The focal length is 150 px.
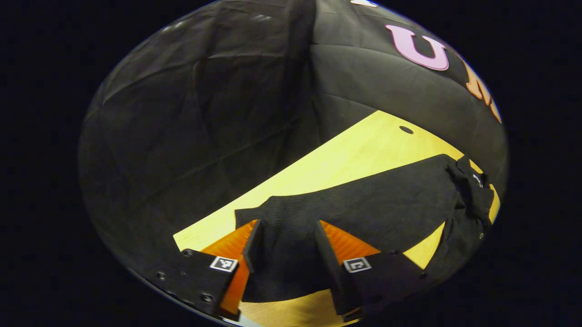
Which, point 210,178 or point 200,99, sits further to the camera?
point 210,178

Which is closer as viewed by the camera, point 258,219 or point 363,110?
point 258,219

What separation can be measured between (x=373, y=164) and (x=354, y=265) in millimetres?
203

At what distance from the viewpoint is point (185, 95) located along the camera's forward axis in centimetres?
24.8

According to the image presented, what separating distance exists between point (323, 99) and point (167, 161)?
29.73 inches

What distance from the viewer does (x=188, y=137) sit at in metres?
0.309

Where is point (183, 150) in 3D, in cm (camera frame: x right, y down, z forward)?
(-28.9, -4.6, 31.1)

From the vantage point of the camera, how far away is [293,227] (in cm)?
13.4

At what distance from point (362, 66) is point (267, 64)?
0.424 meters

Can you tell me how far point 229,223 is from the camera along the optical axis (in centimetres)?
13.9

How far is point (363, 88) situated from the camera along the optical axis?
516 millimetres

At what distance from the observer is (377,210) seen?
0.474 feet

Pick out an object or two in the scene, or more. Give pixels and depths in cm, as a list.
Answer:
- sleeve (283, 245): 11.8 cm
- black garment (364, 209): 14.8 cm

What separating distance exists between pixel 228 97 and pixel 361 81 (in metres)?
0.571

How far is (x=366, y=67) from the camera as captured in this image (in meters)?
0.437

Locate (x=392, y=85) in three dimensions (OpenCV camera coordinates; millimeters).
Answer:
(436, -390, 411)

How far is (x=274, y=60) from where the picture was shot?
1.287ft

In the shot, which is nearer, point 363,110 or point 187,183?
point 187,183
